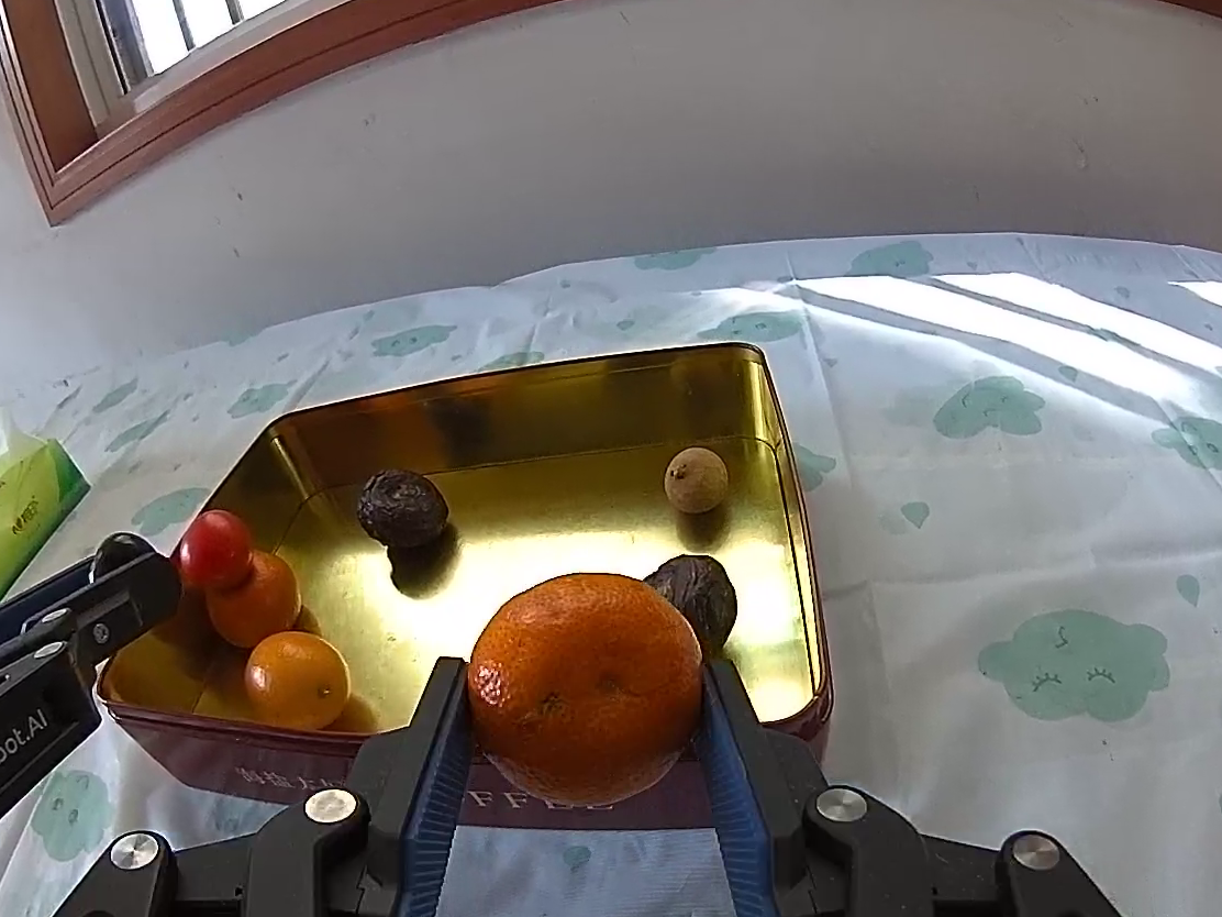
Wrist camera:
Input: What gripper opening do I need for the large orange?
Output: 3.8 cm.
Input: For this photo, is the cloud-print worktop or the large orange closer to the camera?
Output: The large orange.
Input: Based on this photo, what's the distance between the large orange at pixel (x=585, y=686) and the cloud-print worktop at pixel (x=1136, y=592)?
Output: 21.0 cm.
